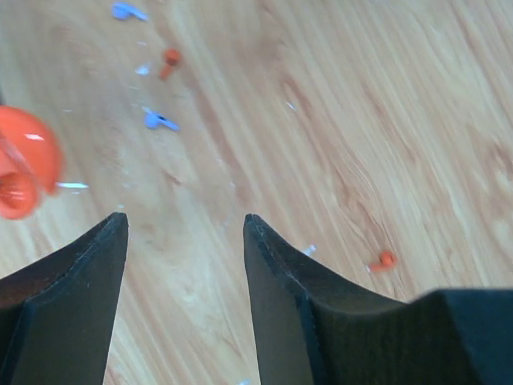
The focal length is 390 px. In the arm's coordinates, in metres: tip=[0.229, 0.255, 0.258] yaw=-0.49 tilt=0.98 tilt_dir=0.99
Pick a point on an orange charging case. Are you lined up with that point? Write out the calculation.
Orange charging case: at (8, 157)
Spot straight below the gripper: (161, 217)
Offset right in the image ≈ -0.072 m
Offset up in the image ≈ 0.027 m
Image right, in the arm's axes = (cos(yaw), sin(yaw)) = (cos(-0.49), sin(-0.49)) = (0.882, -0.471)
Image up, in the arm's axes = (-sin(yaw), cos(yaw)) = (0.471, 0.882)
Move = offset right × image right + offset up × image up = -0.072 × (0.882, -0.471) + 0.027 × (0.471, 0.882) = (-0.051, 0.058) m
Target = tip + move = (0.229, 0.255) + (-0.051, 0.058) = (0.178, 0.313) m
Length of the move = √((-0.051)² + 0.058²) = 0.077 m
Lined up (within 0.02 m)? 0.077 ≥ 0.02, so no
